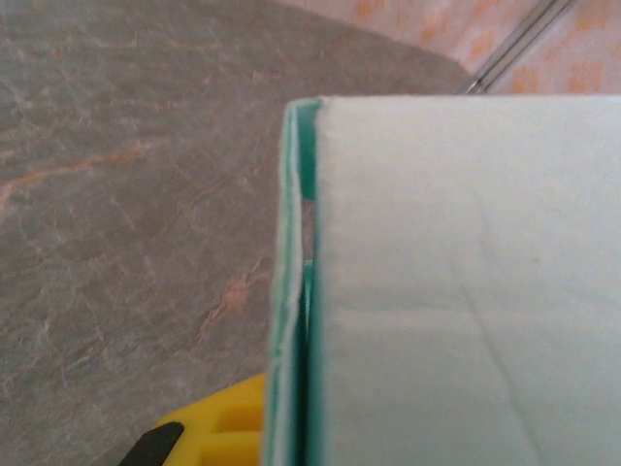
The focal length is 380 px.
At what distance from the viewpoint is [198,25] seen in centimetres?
32.7

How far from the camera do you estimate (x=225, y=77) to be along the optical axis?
0.30 meters

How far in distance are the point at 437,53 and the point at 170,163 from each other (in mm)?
562

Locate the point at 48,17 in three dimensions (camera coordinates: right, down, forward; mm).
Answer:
(-167, -140, 246)

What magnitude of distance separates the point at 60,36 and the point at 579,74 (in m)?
0.72

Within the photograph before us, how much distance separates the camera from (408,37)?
574 mm

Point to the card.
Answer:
[456,292]

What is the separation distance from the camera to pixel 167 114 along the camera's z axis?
0.813ft

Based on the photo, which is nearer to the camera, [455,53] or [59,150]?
[59,150]

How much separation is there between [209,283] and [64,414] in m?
0.08

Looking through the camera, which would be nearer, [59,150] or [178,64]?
[59,150]

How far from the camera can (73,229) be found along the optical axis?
6.91 inches

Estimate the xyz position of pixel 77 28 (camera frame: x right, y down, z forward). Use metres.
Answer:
(-0.153, -0.137, 0.253)

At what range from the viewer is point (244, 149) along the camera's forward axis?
10.40 inches

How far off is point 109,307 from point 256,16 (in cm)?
34.2

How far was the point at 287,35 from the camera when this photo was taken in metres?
0.40

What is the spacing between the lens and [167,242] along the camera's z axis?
0.640 ft

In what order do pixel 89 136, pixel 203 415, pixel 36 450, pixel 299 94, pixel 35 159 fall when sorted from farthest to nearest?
pixel 299 94
pixel 89 136
pixel 35 159
pixel 36 450
pixel 203 415
